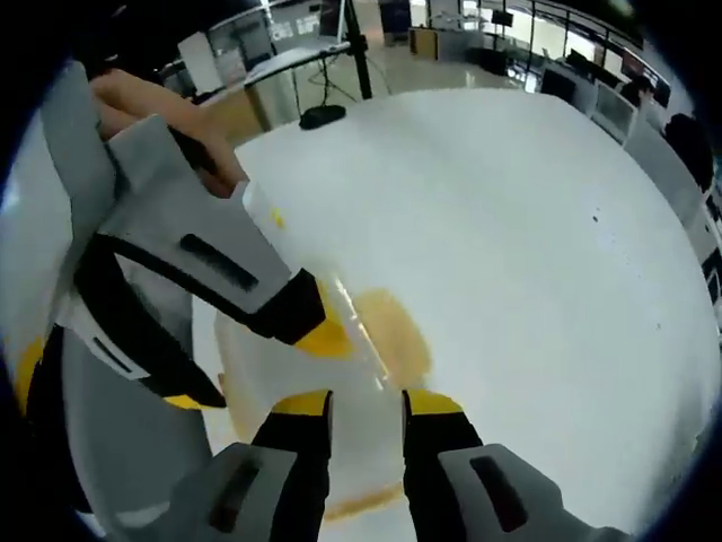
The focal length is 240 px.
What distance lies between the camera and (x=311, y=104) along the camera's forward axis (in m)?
1.584

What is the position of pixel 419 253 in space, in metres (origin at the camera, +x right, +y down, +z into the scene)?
(0.057, -0.026, 0.245)

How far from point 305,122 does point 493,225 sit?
40.4cm

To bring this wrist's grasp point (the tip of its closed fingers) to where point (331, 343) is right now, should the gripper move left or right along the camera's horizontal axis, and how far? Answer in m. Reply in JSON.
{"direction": "left", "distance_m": 0.025}

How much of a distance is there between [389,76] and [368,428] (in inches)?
131.69

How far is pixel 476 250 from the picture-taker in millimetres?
238

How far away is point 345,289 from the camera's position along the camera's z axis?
237 millimetres

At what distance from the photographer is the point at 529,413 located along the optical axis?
0.507ft

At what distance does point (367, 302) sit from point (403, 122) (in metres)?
0.360

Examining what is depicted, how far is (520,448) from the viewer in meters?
0.141

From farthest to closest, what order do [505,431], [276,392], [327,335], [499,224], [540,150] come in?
[540,150]
[499,224]
[276,392]
[505,431]
[327,335]

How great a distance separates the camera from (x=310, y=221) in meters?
0.286

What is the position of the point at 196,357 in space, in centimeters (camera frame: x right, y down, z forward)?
(-20.1, 9.5, 22.3)

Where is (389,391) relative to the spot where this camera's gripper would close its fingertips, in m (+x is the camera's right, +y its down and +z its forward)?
(0.010, 0.042, 0.061)

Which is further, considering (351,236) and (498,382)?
(351,236)

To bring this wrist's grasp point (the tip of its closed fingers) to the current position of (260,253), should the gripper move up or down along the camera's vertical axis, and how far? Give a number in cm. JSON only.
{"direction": "up", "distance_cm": 6.2}

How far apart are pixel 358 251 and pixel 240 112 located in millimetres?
2033

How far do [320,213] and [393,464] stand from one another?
0.935 feet

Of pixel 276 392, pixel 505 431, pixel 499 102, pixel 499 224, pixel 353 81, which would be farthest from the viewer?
pixel 353 81

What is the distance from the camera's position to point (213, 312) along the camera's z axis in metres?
0.247

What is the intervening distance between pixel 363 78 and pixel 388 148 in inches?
20.11

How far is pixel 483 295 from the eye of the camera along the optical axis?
214 mm

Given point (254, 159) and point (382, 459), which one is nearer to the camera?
point (382, 459)

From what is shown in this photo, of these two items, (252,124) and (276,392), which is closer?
(276,392)

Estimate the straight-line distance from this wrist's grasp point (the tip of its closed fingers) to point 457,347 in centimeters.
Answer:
10.0

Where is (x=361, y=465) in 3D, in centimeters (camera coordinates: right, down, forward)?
(-0.3, 16.2, 16.0)

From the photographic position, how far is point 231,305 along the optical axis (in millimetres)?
62
